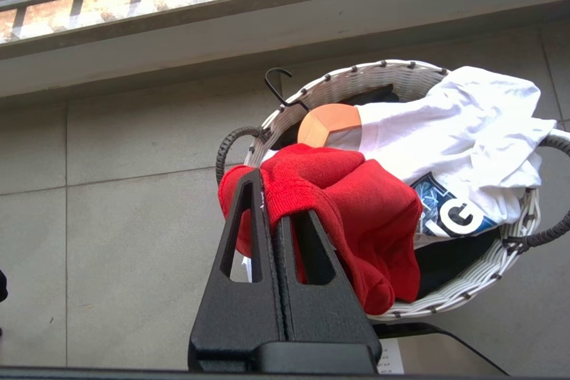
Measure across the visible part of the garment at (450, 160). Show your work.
Actual size ≈ 19.0 cm
Edge pixels: (426, 94), (477, 233)
Size in the image = √((477 - 426)² + (233 - 94)²) = 148 px
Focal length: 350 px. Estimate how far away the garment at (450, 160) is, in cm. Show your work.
Depth = focal length · actual size / size in the image = 350 · 19.0 / 148 = 44.9 cm
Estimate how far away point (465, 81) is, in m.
0.443
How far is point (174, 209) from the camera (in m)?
0.871
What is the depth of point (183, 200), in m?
0.870
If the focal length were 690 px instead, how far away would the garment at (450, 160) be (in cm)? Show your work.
Depth = focal length · actual size / size in the image = 690 · 19.0 / 148 = 88.6 cm
